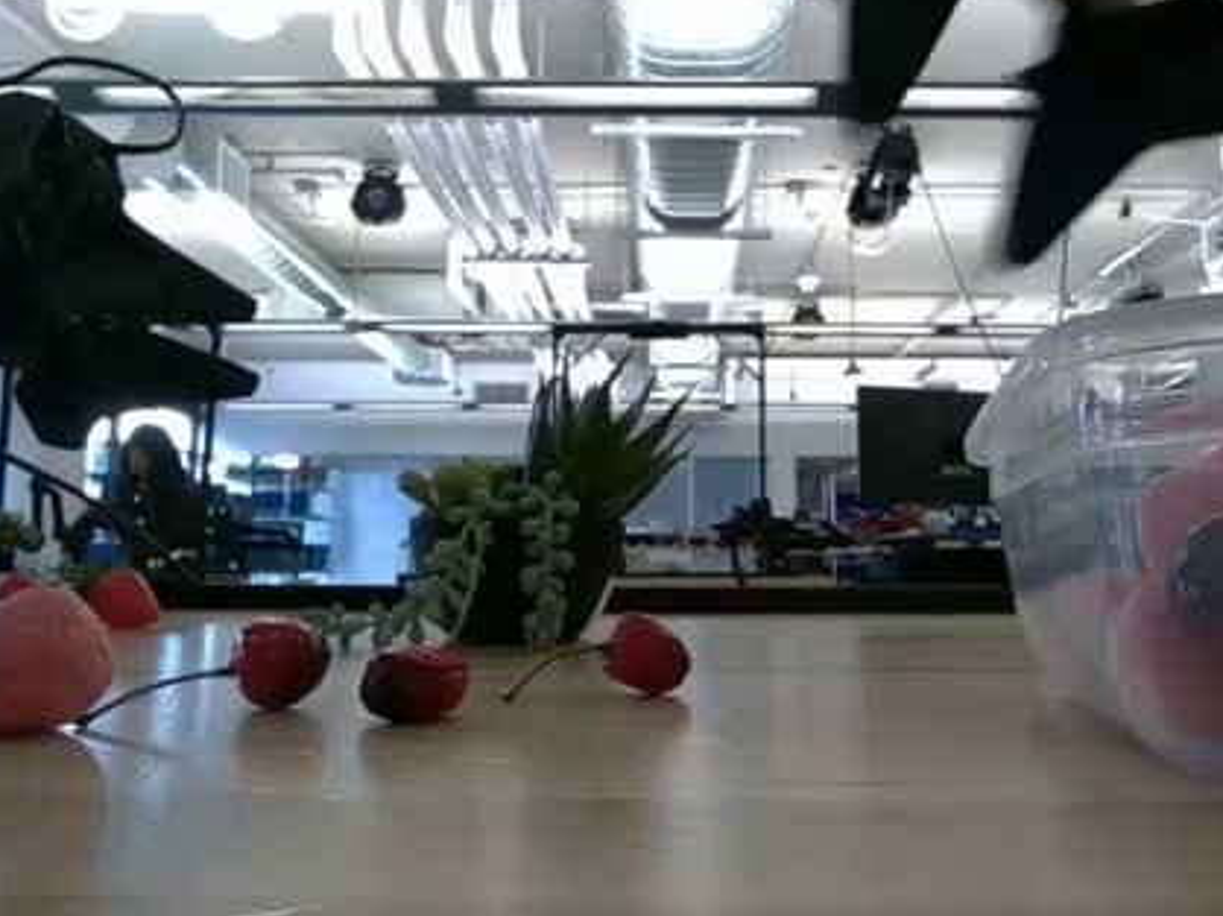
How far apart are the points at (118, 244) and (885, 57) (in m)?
0.320
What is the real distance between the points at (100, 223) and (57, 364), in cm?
9.3
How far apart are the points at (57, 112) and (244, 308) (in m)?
0.095
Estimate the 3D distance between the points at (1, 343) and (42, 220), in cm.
8.1
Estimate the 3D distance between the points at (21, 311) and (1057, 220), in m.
0.395
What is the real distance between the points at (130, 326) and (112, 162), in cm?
7.5
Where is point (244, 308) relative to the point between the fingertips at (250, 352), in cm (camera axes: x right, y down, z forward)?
1.0, -1.5, -2.8
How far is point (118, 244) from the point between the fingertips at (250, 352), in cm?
6.9
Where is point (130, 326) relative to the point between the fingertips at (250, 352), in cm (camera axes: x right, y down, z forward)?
-6.5, -1.5, 1.9
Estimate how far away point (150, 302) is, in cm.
38.0
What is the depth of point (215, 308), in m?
0.395
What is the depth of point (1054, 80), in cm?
27.5
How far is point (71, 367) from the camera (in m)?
0.437
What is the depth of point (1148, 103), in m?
0.244
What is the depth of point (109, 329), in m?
0.447
